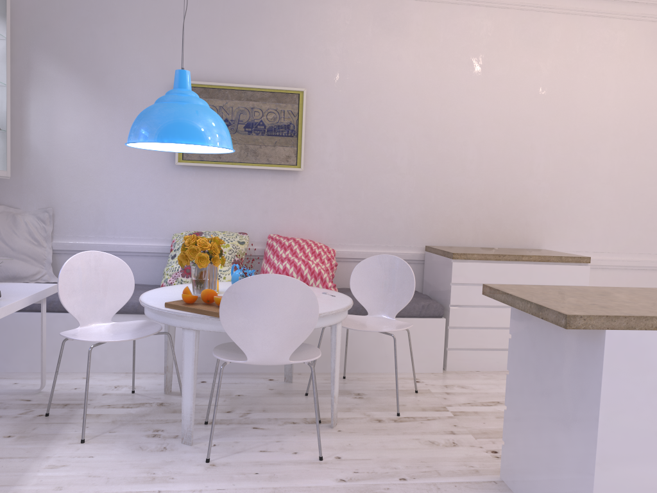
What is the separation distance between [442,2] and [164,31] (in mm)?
2175

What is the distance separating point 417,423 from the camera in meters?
3.03

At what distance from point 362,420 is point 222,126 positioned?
1718 mm

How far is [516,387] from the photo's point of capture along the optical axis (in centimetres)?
234

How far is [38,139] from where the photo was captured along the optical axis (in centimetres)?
422

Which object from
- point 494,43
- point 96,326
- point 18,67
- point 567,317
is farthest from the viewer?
point 494,43

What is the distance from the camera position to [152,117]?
2798 mm

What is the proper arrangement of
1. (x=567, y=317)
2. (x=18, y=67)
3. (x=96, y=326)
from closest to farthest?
1. (x=567, y=317)
2. (x=96, y=326)
3. (x=18, y=67)

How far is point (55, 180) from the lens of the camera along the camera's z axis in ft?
14.0

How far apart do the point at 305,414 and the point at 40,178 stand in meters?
2.72

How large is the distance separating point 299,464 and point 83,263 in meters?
1.57

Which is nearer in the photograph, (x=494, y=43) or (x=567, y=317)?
(x=567, y=317)

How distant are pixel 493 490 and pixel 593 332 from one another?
91cm

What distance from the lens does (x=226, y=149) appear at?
320cm

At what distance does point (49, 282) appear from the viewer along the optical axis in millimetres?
4180

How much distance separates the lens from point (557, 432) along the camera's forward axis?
2.02m

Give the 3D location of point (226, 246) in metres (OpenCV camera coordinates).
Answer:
(-0.74, 0.00, 4.15)

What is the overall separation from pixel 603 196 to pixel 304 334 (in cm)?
345

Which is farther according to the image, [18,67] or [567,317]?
[18,67]

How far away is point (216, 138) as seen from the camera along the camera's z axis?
2872mm

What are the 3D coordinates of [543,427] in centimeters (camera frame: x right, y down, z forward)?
(80, 67, 211)

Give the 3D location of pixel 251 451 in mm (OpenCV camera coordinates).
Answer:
(-353, 944, 2620)

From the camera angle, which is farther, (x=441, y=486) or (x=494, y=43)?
(x=494, y=43)
